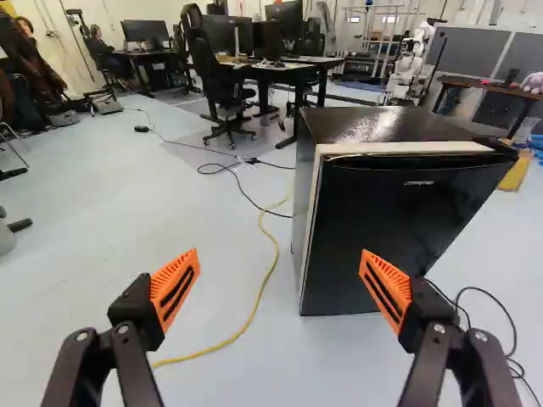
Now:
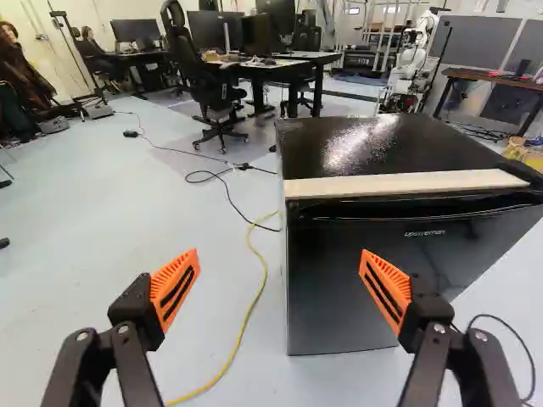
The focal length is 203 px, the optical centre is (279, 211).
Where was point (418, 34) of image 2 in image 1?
[416, 43]
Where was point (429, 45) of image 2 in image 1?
[426, 53]
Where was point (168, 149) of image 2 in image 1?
[179, 144]
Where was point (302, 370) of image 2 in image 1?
[313, 329]
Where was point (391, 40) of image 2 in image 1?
[390, 48]
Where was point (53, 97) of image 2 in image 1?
[63, 92]
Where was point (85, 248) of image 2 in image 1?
[108, 228]
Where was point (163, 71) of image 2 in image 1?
[170, 71]
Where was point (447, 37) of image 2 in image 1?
[442, 47]
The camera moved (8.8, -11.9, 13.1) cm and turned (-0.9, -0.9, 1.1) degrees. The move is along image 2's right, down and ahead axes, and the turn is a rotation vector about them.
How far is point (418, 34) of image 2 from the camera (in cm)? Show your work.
Match in image 1: (416, 43)
Lens distortion: too large to triangulate
Depth by eye ≈ 190.6 cm
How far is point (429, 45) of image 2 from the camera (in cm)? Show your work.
Match in image 1: (426, 53)
Lens distortion: too large to triangulate
Depth by eye ≈ 218.6 cm
